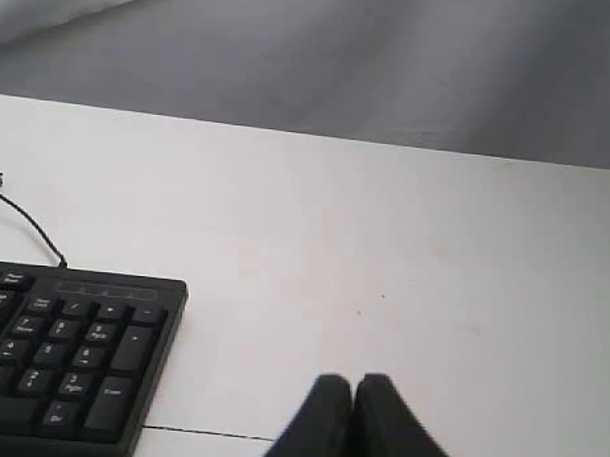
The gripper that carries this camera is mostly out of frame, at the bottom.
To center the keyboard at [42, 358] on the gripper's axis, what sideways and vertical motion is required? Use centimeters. left 14.9 cm and down 8.1 cm
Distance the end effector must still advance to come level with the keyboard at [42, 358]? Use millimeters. 193 mm
